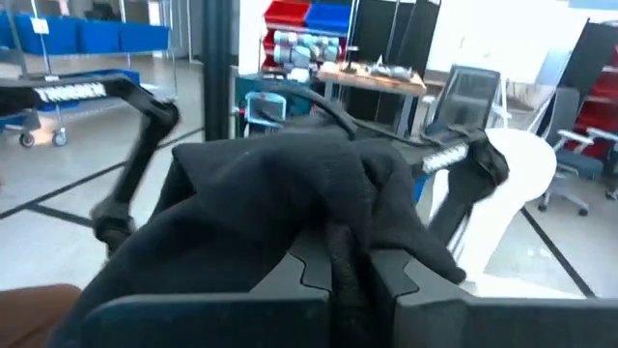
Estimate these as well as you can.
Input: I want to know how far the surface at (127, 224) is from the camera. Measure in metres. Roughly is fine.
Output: 0.66 m from the camera.
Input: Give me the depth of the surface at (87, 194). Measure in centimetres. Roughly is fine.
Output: Estimated at 235 cm.
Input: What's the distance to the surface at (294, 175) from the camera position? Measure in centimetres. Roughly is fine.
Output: About 10 cm.
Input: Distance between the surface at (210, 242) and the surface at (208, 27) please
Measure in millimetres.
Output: Roughly 395 mm in a straight line.
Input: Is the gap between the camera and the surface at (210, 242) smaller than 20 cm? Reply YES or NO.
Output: YES
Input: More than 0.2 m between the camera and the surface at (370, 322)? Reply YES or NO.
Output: NO
